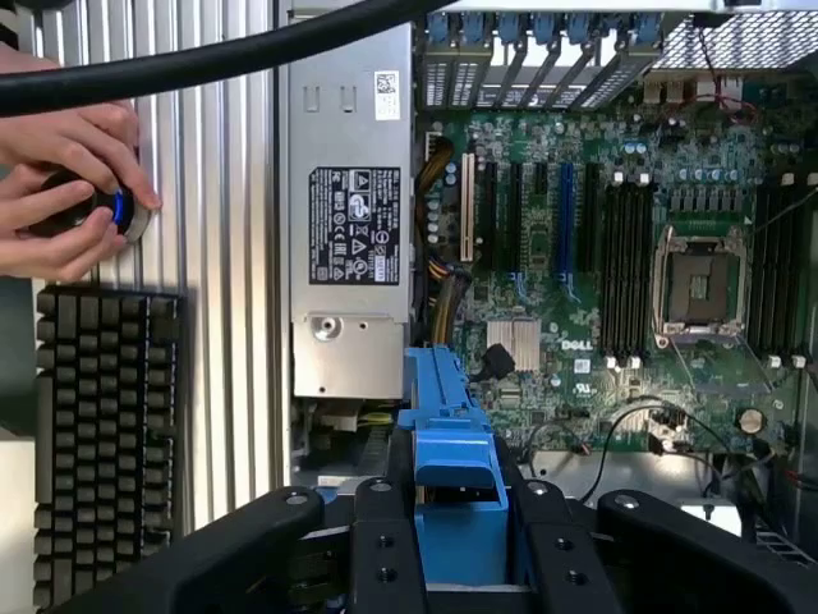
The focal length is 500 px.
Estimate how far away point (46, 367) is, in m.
0.431
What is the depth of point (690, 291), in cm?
42.2
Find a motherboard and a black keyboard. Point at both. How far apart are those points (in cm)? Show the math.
Motherboard: at (623, 246), depth ≈ 41.8 cm
Black keyboard: at (109, 351), depth ≈ 43.1 cm
Offset in the image plane ≈ 44.6 cm
Depth offset = 43.1 - 41.8 = 1.3 cm
Straight-line distance = √(offset in the image plane² + depth offset²) = √(44.6² + 1.3²) = 44.6 cm
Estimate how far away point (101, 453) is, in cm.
43.3
